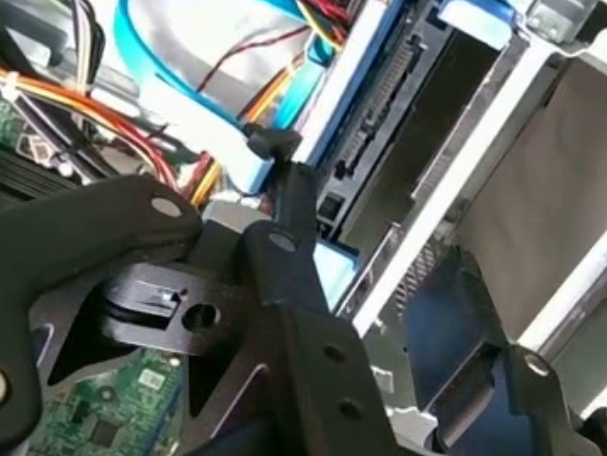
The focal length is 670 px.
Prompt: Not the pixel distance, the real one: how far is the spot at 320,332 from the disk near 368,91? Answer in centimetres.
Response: About 9.9 cm.

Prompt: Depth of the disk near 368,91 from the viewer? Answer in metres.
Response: It's 0.177 m away.

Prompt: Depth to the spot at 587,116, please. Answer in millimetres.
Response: I'd estimate 248 mm.

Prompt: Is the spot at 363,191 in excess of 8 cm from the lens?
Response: yes

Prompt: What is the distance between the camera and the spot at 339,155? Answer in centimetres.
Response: Somewhere near 18.1 cm.

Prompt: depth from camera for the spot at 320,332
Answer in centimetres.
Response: 9.2 cm from the camera.

